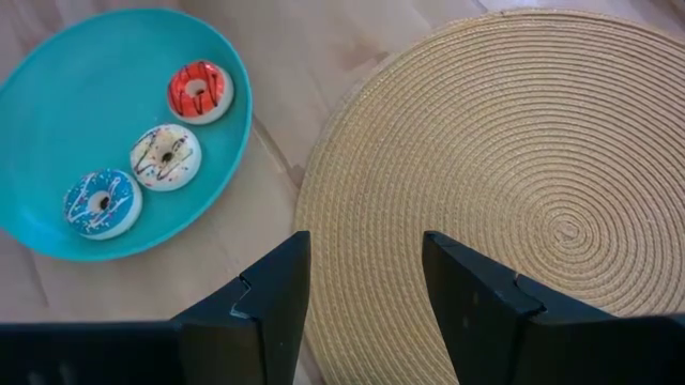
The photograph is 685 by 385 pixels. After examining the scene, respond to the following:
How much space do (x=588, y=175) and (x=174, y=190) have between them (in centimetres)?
29.0

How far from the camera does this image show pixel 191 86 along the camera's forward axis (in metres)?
0.257

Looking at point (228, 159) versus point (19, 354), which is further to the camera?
point (228, 159)

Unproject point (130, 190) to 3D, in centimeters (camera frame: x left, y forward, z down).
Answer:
(14.4, 23.6, -0.1)

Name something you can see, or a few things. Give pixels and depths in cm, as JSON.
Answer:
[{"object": "red-orange", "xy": [200, 91], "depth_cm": 25.5}]

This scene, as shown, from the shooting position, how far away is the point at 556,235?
229mm

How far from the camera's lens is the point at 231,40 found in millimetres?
290

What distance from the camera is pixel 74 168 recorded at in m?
0.258

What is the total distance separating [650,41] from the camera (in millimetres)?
267

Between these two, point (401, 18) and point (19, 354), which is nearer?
point (19, 354)

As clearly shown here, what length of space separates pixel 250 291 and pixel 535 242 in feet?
0.714

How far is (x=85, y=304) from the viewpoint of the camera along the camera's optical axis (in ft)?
0.769

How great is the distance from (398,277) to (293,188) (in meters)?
0.094

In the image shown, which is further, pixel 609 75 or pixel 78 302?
pixel 609 75

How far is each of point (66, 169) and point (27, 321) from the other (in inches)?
4.22

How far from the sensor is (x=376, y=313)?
222 mm

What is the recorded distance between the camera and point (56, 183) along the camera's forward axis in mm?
254

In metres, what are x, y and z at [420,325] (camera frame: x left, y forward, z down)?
(-0.050, 0.219, 0.084)
